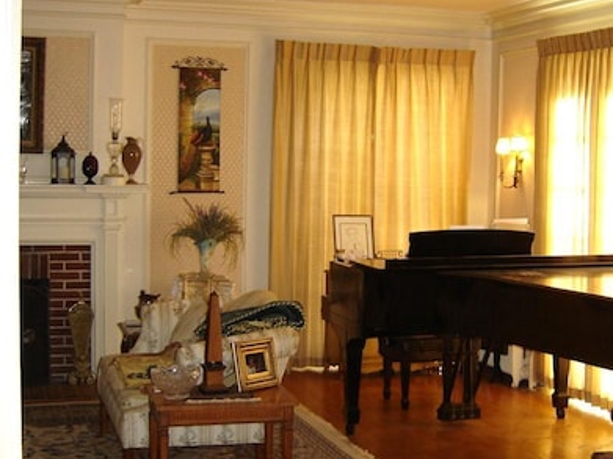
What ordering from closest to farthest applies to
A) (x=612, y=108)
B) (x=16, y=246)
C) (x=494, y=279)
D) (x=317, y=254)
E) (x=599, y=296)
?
(x=16, y=246) → (x=599, y=296) → (x=494, y=279) → (x=612, y=108) → (x=317, y=254)

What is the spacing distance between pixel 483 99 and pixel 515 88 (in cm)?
39

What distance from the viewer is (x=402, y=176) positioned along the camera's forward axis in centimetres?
804

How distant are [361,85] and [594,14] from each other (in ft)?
6.29

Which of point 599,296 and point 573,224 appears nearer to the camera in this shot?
point 599,296

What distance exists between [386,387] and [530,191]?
1.91m

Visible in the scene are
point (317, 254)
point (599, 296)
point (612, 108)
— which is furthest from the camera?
point (317, 254)

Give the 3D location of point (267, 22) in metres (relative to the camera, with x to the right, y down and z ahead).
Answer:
(-0.29, -1.56, 7.89)

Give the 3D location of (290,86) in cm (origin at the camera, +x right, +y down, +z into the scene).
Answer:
(-12, -107, 786)

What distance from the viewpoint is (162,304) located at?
608 cm

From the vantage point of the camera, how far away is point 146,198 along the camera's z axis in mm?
7605

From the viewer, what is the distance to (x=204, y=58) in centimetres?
780

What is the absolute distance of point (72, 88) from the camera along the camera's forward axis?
747cm

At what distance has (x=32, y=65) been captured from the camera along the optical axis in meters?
7.40

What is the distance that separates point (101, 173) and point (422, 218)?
8.05 feet

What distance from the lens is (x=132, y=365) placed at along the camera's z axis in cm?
537

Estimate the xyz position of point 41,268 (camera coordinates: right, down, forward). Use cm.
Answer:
(-185, 27, 743)

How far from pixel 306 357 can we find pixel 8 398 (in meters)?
5.58

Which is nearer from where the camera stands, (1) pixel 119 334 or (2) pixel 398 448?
(2) pixel 398 448

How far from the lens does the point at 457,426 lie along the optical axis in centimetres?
617

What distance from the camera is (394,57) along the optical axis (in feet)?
26.3

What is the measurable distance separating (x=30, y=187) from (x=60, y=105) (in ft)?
2.12
